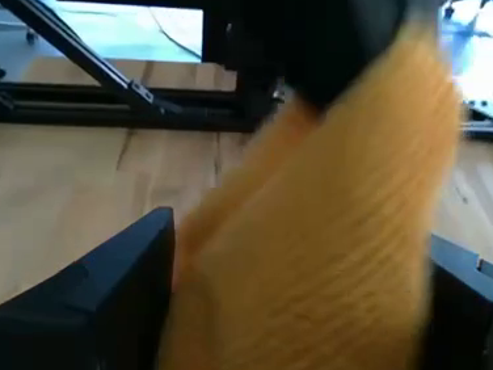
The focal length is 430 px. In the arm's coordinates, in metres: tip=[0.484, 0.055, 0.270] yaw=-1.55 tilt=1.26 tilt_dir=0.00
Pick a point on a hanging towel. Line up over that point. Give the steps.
Hanging towel: at (328, 230)
Going straight down, the gripper lands at: (271, 223)
Error right in the picture ~ 0.002 m
Error up in the picture ~ -0.029 m
Picture right, in the arm's axes = (cos(yaw), sin(yaw)) = (cos(-1.55), sin(-1.55)) = (0.021, -1.000)
Picture up, in the arm's axes = (-sin(yaw), cos(yaw)) = (1.000, 0.021)
Move = error right * picture right + error up * picture up = 0.002 * (0.021, -1.000) + (-0.029) * (1.000, 0.021) = (-0.029, -0.003) m
Goal = tip + move = (0.484, 0.055) + (-0.029, -0.003) = (0.455, 0.052) m
Distance to move = sqrt((-0.029)**2 + (-0.003)**2) = 0.029 m
Already lined up (within 0.02 m)? 0.029 >= 0.02, so no
